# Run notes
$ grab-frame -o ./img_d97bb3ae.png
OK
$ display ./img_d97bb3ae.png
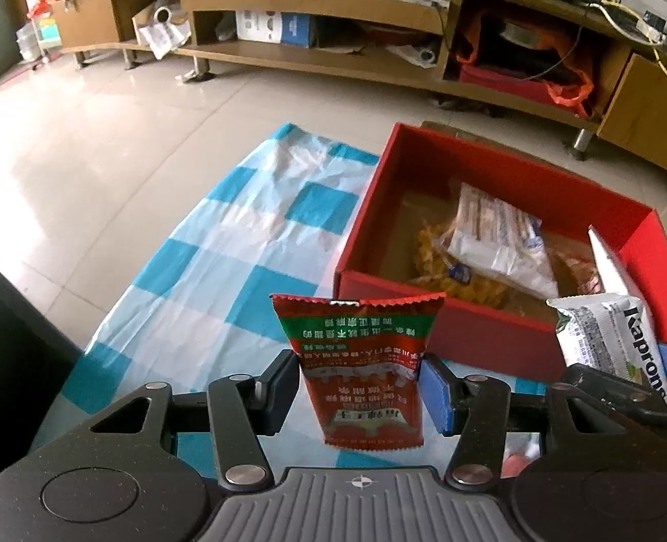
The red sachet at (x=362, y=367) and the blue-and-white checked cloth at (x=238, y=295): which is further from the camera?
The blue-and-white checked cloth.

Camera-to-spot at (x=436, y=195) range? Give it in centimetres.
36.6 cm.

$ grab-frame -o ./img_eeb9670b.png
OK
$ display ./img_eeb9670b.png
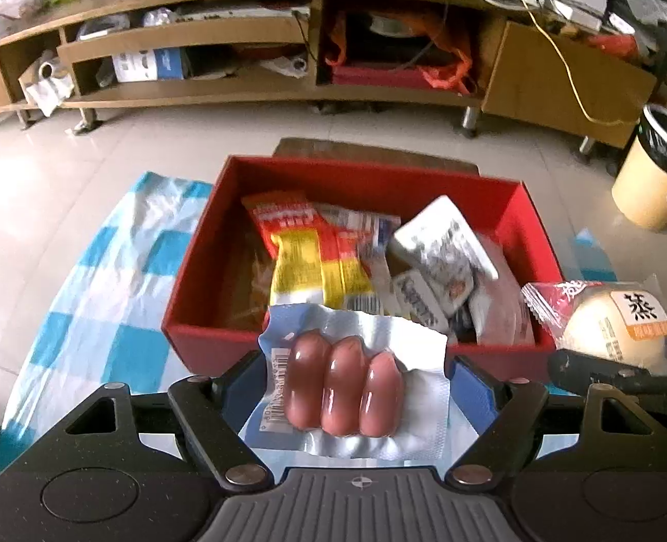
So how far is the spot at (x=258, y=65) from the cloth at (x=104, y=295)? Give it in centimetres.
83.4 cm.

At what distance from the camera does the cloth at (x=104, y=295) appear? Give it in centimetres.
31.0 cm.

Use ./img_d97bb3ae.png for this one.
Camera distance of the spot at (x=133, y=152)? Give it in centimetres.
84.5 cm.

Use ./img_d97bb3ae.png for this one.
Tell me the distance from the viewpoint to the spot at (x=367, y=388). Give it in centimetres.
14.6 cm.

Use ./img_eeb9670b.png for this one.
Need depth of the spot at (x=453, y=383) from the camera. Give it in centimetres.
13.4 cm.

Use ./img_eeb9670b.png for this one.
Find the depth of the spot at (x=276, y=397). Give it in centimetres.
15.1 cm.

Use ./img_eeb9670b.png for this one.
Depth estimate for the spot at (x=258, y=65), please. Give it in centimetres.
91.6 cm.

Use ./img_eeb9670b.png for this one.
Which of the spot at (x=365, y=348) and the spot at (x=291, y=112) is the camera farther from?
The spot at (x=291, y=112).

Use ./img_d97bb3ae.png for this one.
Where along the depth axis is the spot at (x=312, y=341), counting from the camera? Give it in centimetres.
14.0 cm.

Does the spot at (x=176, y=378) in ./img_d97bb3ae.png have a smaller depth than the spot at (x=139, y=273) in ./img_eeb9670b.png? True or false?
True.

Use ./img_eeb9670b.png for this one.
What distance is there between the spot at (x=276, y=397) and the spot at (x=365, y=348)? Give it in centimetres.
4.2 cm.

